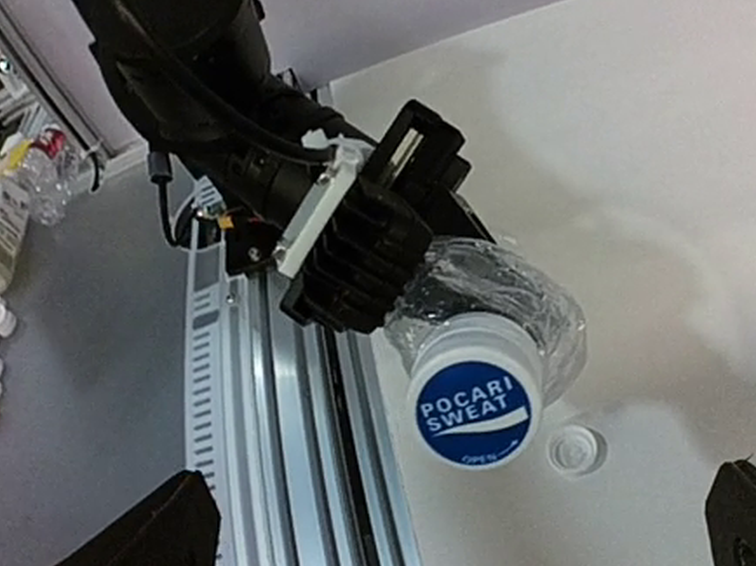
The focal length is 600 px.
### Sideways distance, fingertips to the white cap located at [575, 451]? Round it.
Right: 8cm

### Measure the gap from the fingertips to the bottle cap located at [474, 394]. Round it.
~3cm

### Work out how far the white cap located at [575, 451] is from the camera's viewpoint. Round it.
~35cm

